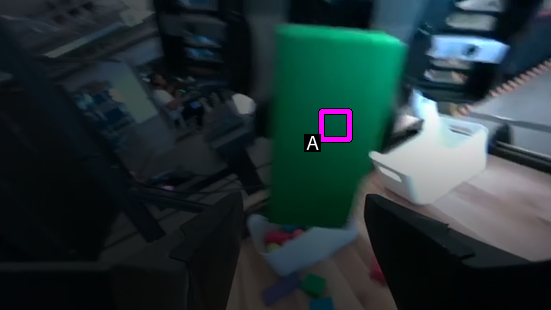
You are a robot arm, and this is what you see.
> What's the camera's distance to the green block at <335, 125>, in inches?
Approximately 3.2 in.
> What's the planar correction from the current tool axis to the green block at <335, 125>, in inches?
Right 0.2 in, up 1.4 in.
